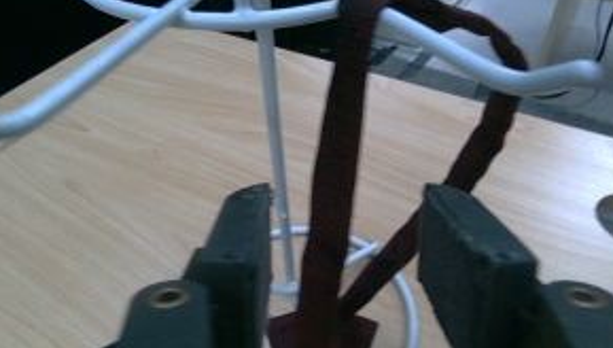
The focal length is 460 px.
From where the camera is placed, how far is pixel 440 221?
0.295 feet

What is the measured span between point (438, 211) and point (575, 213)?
27.3 cm

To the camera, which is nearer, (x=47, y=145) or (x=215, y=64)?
(x=47, y=145)

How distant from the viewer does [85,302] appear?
284 mm

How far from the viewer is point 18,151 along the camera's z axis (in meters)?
0.400

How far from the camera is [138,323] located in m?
0.062

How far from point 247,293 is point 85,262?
0.900 ft

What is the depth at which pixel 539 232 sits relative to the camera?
303mm

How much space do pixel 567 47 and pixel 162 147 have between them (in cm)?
150.9

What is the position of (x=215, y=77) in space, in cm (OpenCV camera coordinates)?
(-9.1, -9.5, 46.5)

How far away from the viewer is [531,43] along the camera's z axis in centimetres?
178.9

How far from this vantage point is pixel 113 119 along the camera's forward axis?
424 millimetres

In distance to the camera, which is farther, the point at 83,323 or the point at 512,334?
the point at 83,323

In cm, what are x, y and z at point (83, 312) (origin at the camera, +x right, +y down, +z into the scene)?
(-13.7, 8.5, 27.9)

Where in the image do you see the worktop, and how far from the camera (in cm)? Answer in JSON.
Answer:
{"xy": [22, 232], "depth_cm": 33.2}

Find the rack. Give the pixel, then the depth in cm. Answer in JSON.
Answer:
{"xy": [272, 130], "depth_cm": 18.0}

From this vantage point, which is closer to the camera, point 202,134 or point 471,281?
point 471,281

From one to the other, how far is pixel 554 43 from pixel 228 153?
142.6cm

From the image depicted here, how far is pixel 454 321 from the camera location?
83mm

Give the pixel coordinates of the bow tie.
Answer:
[329, 264]
